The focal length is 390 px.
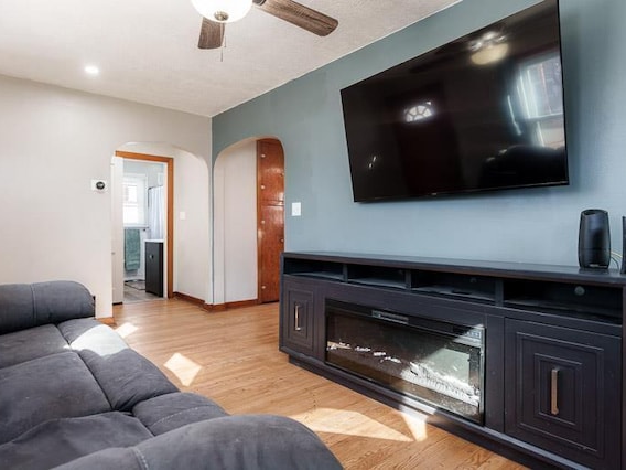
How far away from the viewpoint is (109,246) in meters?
4.29

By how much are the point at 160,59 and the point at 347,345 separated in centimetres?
277

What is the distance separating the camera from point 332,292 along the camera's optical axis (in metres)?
2.67

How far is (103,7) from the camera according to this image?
8.08ft

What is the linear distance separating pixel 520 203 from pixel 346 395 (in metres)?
1.57

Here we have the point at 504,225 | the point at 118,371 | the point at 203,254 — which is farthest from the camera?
the point at 203,254

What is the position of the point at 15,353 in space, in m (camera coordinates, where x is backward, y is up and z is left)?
(-1.85, -0.57, 1.42)

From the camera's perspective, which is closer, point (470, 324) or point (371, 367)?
point (470, 324)

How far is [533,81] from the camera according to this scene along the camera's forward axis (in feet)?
6.24

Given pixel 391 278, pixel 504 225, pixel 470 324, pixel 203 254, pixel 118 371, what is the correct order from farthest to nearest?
pixel 203 254
pixel 391 278
pixel 504 225
pixel 470 324
pixel 118 371

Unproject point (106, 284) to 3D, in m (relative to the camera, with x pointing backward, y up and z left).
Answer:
(-4.27, -0.54, 2.29)

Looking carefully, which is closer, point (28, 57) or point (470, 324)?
point (470, 324)

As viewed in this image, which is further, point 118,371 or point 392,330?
point 392,330

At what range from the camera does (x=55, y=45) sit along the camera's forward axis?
3.04 metres

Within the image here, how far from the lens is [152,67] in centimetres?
343

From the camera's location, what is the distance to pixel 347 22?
2.67 metres

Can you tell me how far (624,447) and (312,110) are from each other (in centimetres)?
306

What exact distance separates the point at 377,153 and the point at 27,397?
91.7 inches

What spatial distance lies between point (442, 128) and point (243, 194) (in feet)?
11.4

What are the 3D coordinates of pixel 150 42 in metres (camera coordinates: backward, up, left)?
(-2.95, 1.47, 1.24)

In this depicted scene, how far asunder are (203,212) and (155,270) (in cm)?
177

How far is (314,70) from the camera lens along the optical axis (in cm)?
348

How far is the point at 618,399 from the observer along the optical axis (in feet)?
4.75
